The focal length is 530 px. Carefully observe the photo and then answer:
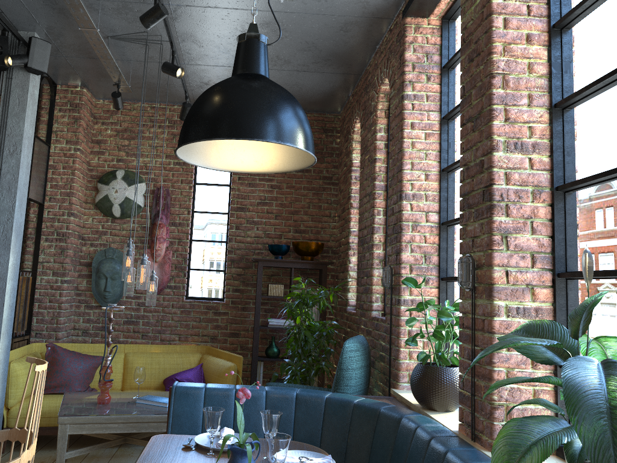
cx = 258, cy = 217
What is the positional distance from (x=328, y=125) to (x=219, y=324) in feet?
7.97

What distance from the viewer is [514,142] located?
2147mm

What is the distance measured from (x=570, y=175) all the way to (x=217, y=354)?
383 cm

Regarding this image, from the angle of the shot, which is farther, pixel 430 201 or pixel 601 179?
pixel 430 201

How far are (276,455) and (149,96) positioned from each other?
4.46 m

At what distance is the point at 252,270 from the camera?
558cm

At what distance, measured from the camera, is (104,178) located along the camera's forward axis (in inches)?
218

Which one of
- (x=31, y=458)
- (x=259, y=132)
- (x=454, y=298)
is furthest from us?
(x=454, y=298)

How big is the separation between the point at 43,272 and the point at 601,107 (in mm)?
4731

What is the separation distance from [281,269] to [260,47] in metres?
3.80

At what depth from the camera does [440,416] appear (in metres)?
2.54

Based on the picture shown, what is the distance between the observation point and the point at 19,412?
2.55m

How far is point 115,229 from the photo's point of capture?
5593mm

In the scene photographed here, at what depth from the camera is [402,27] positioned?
3.55m

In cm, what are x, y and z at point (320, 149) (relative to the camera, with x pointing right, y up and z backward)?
(67, 74, -577)

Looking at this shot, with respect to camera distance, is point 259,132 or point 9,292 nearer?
point 259,132

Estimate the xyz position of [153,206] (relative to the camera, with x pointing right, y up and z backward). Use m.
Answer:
(-1.10, 0.12, -5.57)

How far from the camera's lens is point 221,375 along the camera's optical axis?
188 inches

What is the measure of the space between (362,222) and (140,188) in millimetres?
2412

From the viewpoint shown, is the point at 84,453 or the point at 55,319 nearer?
the point at 84,453

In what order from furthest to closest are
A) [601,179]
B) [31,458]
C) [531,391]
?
[31,458], [531,391], [601,179]

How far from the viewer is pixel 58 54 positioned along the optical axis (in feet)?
15.3

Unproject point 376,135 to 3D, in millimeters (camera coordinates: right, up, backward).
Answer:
(926, 639, -4147)
